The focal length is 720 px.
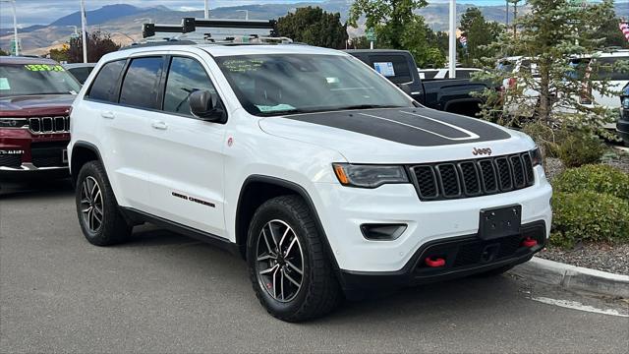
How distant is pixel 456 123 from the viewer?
16.2ft

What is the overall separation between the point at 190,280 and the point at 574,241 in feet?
10.5

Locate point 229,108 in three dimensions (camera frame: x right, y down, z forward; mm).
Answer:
(-603, -484, 5094)

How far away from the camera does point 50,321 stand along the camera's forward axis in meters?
4.85

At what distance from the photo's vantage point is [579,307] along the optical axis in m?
5.01

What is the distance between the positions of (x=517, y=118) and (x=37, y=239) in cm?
526

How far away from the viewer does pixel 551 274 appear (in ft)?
18.0

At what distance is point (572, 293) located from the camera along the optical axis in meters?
5.32

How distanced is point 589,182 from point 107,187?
4.54 m

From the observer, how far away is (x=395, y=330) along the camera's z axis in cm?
457

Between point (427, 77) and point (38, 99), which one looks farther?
point (427, 77)

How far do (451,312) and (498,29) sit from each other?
417cm

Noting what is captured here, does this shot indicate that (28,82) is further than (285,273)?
Yes

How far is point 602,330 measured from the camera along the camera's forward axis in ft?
15.0

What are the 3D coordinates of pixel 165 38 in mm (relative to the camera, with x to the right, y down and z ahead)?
(-1827, -1694, 8812)

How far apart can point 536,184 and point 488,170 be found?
53 cm

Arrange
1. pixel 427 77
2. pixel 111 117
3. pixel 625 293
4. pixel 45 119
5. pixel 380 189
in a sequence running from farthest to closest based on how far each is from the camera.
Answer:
pixel 427 77
pixel 45 119
pixel 111 117
pixel 625 293
pixel 380 189

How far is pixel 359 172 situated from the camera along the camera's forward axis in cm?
417

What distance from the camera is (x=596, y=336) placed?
14.7ft

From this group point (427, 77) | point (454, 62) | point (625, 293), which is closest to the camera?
point (625, 293)

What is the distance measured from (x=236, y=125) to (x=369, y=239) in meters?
1.41

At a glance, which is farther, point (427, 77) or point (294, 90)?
point (427, 77)

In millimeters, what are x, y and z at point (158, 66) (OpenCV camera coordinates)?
(-1314, -933, 6059)
